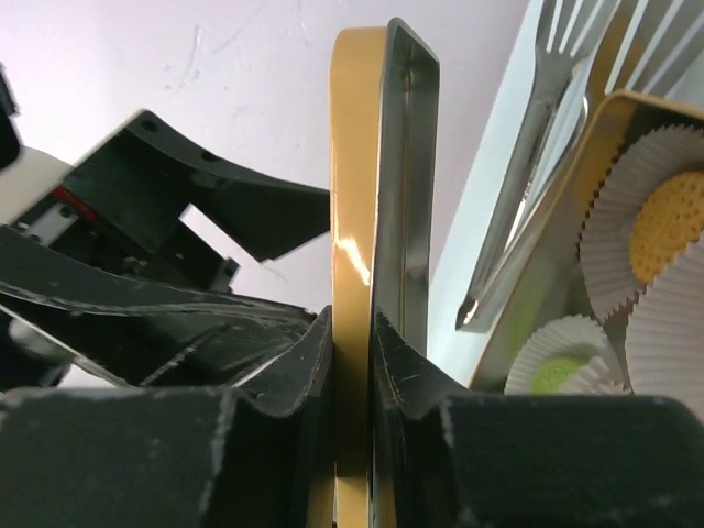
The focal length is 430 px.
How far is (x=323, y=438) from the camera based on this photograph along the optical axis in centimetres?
8.7

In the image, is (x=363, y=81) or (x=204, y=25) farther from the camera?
(x=204, y=25)

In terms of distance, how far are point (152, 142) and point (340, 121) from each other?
6.42 inches

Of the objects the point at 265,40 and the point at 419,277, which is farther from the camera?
the point at 265,40

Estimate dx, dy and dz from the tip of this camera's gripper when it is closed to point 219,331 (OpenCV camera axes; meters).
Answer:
(-0.056, 0.010, 0.030)

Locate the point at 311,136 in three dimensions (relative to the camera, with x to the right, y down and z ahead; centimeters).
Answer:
(-5.5, -15.8, 52.3)

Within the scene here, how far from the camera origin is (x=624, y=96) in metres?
0.16

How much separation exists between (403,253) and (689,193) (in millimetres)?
109

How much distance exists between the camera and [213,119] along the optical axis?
0.51 m

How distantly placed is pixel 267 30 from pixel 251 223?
0.32 metres

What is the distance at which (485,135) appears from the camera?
0.46 m

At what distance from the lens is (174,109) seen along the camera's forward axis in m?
0.51

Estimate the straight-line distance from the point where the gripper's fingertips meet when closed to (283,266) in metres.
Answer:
0.48

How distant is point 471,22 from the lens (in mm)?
456

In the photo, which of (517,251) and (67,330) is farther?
(517,251)

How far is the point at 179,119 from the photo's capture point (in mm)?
515

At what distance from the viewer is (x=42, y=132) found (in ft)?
1.73

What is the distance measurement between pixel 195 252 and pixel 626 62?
0.27 metres

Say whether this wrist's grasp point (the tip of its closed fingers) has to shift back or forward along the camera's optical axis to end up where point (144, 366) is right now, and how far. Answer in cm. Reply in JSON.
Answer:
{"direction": "forward", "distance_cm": 3.5}

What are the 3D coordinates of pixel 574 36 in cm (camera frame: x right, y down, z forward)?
(14.6, -15.4, 28.5)

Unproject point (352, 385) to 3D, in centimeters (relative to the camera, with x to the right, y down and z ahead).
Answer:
(-0.1, 3.1, 11.1)

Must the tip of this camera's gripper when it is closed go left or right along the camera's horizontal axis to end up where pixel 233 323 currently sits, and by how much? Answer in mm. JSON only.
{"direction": "left", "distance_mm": 49}

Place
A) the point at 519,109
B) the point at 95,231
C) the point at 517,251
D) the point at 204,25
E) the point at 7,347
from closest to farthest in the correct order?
1. the point at 95,231
2. the point at 7,347
3. the point at 517,251
4. the point at 519,109
5. the point at 204,25

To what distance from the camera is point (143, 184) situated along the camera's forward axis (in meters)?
0.22

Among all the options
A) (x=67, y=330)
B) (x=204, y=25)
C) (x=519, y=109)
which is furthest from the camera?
(x=204, y=25)

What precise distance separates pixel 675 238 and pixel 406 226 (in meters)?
0.10

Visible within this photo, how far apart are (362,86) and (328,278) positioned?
531 mm
